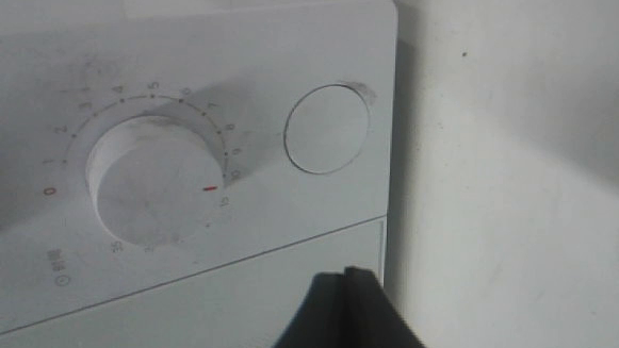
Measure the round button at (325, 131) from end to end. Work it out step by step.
Real size ≈ 3.5 cm
Opposite edges: (305, 171), (348, 86)
Apparent size = √((348 − 305)² + (171 − 86)²) = 95 px
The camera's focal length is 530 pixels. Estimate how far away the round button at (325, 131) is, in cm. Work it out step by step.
Depth = focal length × real size ÷ apparent size = 530 × 3.5 ÷ 95 = 19.5 cm
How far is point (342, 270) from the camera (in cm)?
23.1
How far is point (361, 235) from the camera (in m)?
0.23
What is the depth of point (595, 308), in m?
0.16
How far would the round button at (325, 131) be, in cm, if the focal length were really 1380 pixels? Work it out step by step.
Depth = focal length × real size ÷ apparent size = 1380 × 3.5 ÷ 95 = 50.8 cm
